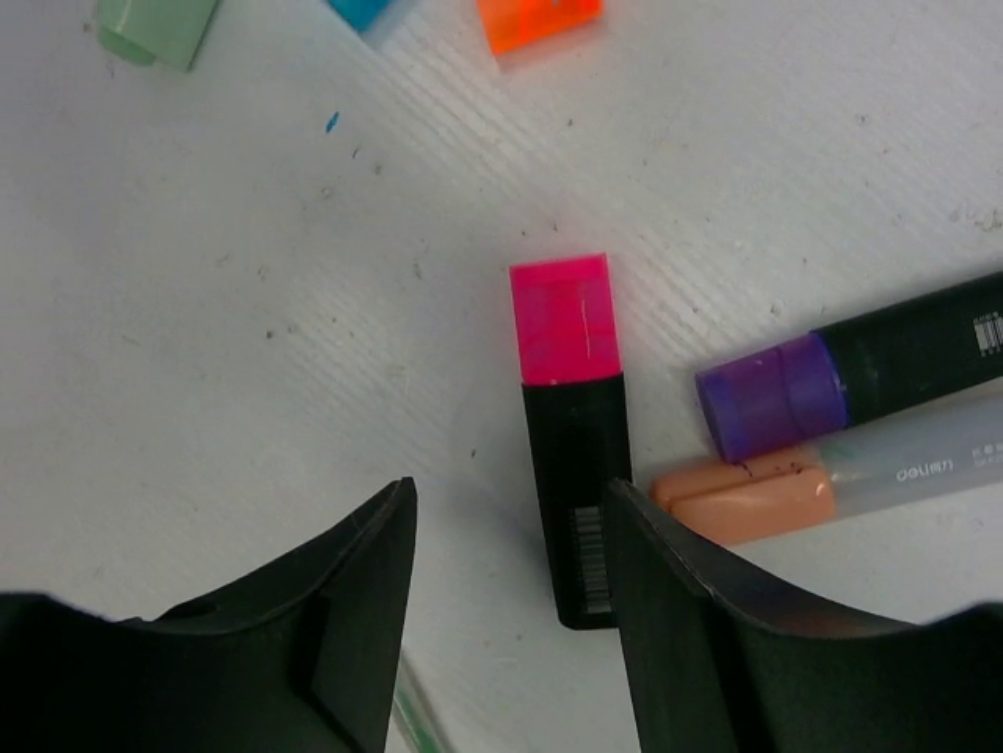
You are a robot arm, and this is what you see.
[request] Would you mind estimating how wide the purple cap located at (768, 400) is?
[reply] 1.3 inches
[request] Depth of the orange cap located at (778, 493) from the viewer?
[reply] 6.2 inches
